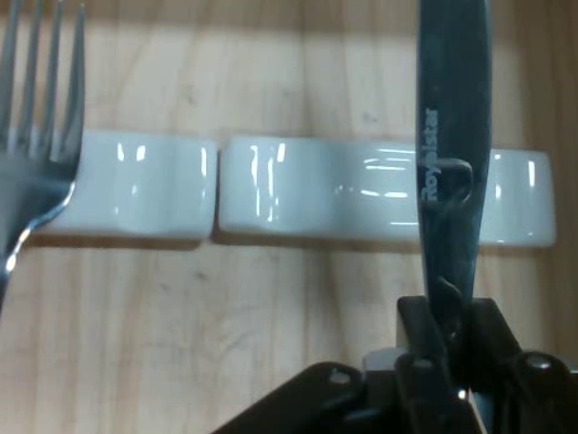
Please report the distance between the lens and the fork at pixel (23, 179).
It's roughly 23.8 centimetres from the lens.

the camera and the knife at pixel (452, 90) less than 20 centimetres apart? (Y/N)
Y

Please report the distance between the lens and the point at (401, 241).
25.7 centimetres.

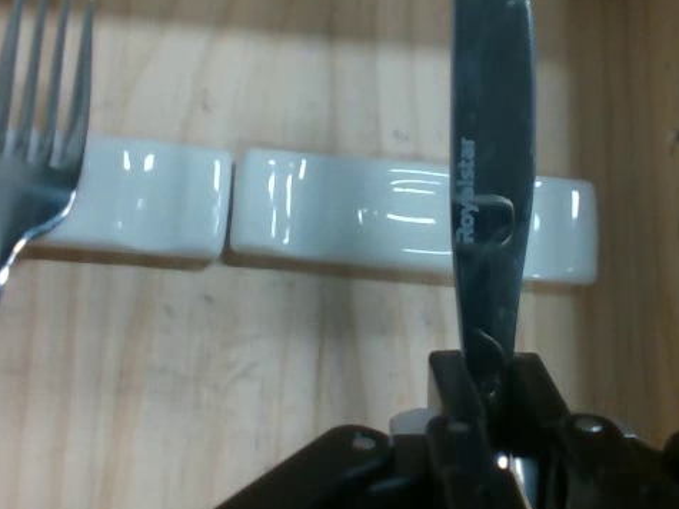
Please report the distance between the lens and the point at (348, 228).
It's roughly 26.1 centimetres from the lens.

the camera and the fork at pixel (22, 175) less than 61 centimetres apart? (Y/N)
Y

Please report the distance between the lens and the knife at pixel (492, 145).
16.9 centimetres.

